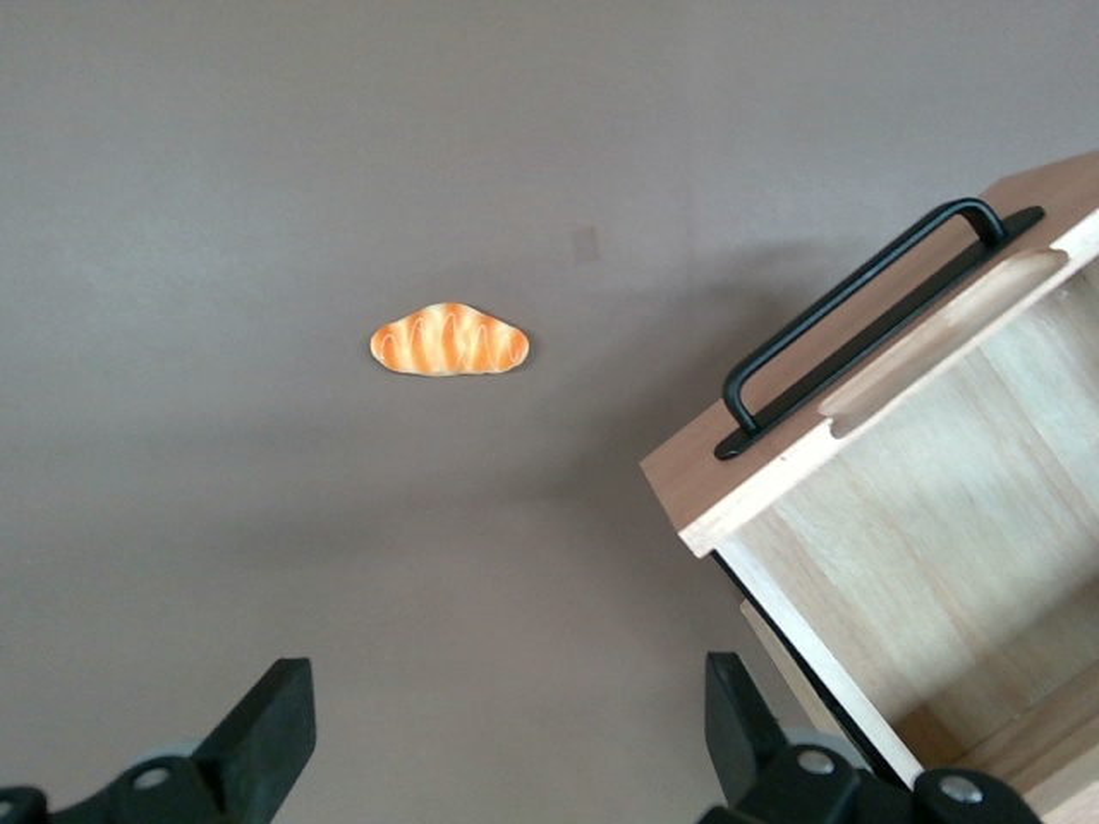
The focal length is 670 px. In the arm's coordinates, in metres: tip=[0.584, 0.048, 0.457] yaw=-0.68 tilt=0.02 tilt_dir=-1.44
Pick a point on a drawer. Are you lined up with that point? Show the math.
Drawer: at (936, 498)
Going straight down, the gripper lands at: (531, 391)
Gap right in the image ≈ 0.256 m
Gap up in the image ≈ -0.043 m
Image right, in the arm's axes = (cos(yaw), sin(yaw)) = (cos(-0.68), sin(-0.68)) = (0.778, -0.629)
Image up, in the arm's axes = (-sin(yaw), cos(yaw)) = (0.629, 0.778)
Move = gap right × image right + gap up × image up = 0.256 × (0.778, -0.629) + (-0.043) × (0.629, 0.778) = (0.172, -0.194) m
Target = tip + move = (0.584, 0.048) + (0.172, -0.194) = (0.756, -0.146) m
Distance to move = √(0.172² + (-0.194)²) = 0.259 m
Lined up (within 0.02 m)? 0.259 ≥ 0.02, so no
